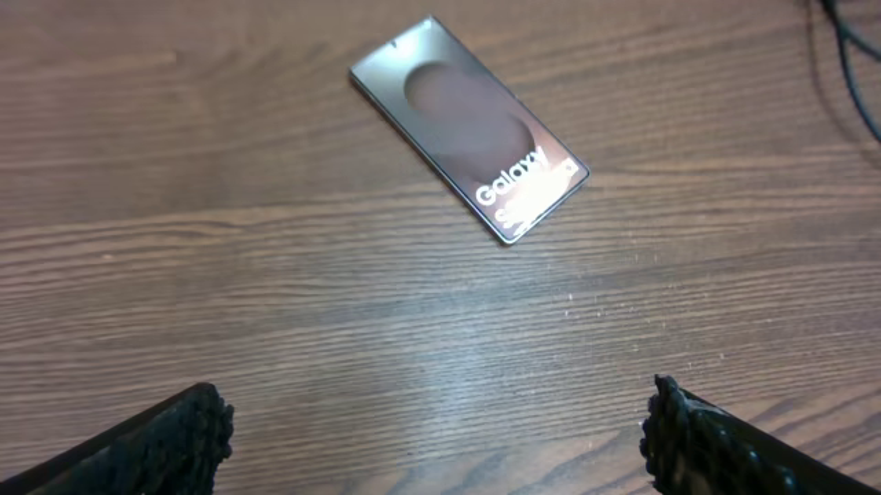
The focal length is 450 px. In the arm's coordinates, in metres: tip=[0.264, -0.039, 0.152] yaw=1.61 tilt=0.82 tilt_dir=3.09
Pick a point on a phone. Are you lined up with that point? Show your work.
Phone: pixel (487, 145)
Spot straight below the gripper: (410, 412)
Offset right in the picture ≈ 0.045 m
Offset up in the picture ≈ 0.165 m
Picture right, in the arm's axes = (cos(yaw), sin(yaw)) = (cos(1.61), sin(1.61)) = (-0.039, 0.999)
Picture up, in the arm's axes = (-sin(yaw), cos(yaw)) = (-0.999, -0.039)
Move = offset right * picture right + offset up * picture up = 0.045 * (-0.039, 0.999) + 0.165 * (-0.999, -0.039) = (-0.167, 0.039) m
Target = tip + move = (0.264, -0.039) + (-0.167, 0.039) = (0.097, 0.000) m
Length of the move = sqrt((-0.167)^2 + 0.039^2) = 0.171 m
Lined up (within 0.02 m)? 0.171 >= 0.02, so no
